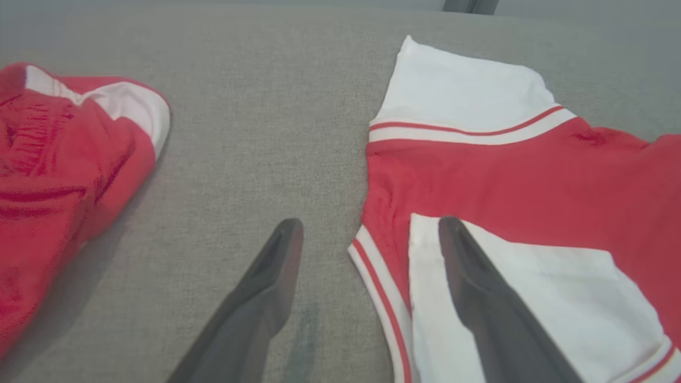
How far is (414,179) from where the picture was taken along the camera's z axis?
215 mm

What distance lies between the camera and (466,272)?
0.267ft

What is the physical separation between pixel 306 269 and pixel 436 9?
0.680 m

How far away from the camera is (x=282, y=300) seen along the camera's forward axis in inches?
3.37

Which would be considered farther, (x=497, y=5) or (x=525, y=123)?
(x=497, y=5)

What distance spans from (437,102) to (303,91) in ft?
0.336

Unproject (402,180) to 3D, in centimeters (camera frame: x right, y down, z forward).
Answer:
(3.9, -0.7, 21.2)

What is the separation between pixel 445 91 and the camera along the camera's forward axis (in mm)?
266

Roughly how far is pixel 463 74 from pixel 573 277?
0.179m

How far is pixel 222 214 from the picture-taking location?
200 millimetres

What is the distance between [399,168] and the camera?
21.8 centimetres

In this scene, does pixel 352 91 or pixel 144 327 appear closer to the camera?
pixel 144 327

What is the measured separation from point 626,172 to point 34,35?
486 mm

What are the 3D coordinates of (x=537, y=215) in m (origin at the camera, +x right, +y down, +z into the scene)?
(0.122, 0.016, 0.204)

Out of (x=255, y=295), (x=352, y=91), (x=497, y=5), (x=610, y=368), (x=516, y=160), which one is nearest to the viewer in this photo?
(x=255, y=295)

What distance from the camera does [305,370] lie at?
0.162 metres

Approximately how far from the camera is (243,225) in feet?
0.646

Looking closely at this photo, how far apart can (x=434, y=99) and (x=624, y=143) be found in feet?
0.481

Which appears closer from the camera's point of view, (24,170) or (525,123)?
(24,170)

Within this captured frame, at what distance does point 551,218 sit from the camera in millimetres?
203

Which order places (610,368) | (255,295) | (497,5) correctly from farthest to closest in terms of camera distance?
1. (497,5)
2. (610,368)
3. (255,295)

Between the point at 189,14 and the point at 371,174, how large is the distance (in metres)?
0.253

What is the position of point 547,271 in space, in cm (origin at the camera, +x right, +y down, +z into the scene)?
(11.6, 4.6, 18.4)
